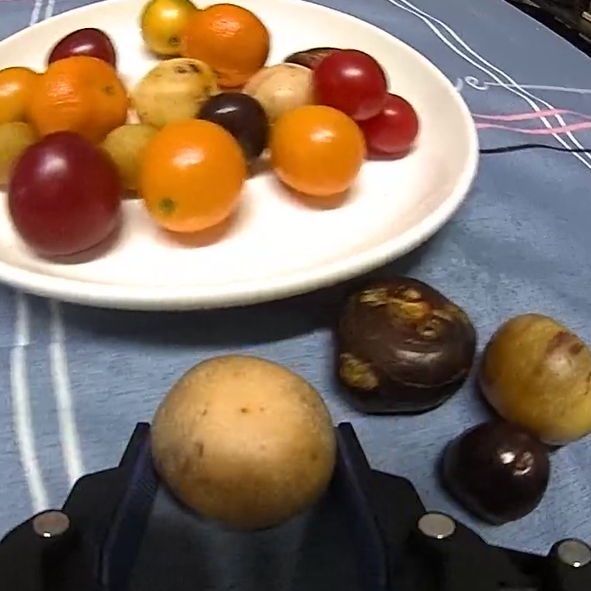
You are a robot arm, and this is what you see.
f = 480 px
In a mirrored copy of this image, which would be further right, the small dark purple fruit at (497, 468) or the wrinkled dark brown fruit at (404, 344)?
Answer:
The wrinkled dark brown fruit
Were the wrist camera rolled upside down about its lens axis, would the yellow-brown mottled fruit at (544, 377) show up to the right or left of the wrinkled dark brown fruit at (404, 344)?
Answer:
Left
